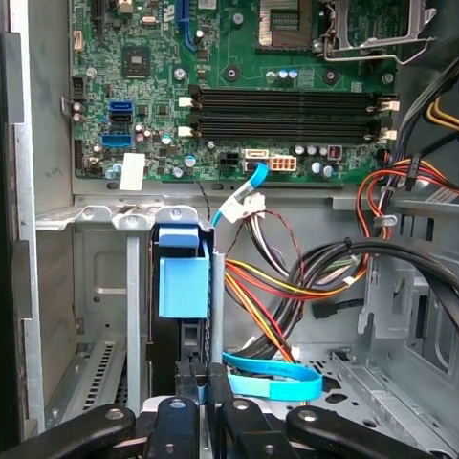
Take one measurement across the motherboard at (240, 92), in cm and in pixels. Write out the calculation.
Physical span ≈ 24.0 cm
Endpoints: (71, 92), (392, 92)
Apparent span = 392 - 71 = 321 px
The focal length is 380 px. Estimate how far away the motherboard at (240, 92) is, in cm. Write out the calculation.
Distance = focal length * physical span / apparent span = 380 * 24.0 / 321 = 28.4 cm
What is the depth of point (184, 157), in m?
0.29
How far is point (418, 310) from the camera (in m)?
0.31
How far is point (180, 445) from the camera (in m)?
0.09
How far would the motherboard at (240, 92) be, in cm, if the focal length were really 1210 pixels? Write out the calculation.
Distance = focal length * physical span / apparent span = 1210 * 24.0 / 321 = 90.5 cm
